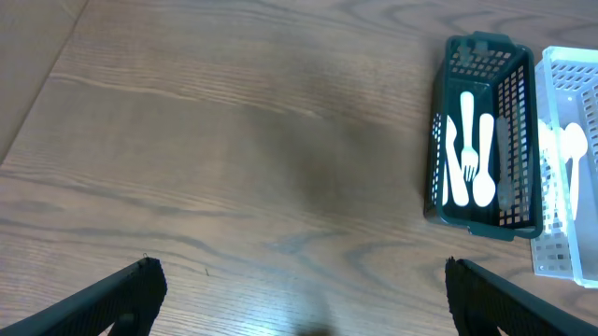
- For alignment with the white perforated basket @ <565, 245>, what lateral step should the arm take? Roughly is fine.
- Roughly 33 centimeters right for the white perforated basket @ <565, 245>.
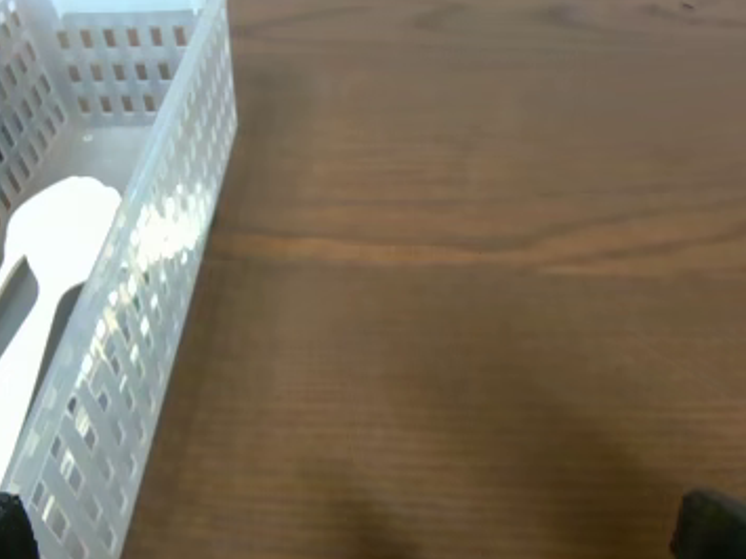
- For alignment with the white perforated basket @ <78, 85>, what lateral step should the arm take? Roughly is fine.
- Roughly 15 centimeters left for the white perforated basket @ <78, 85>.
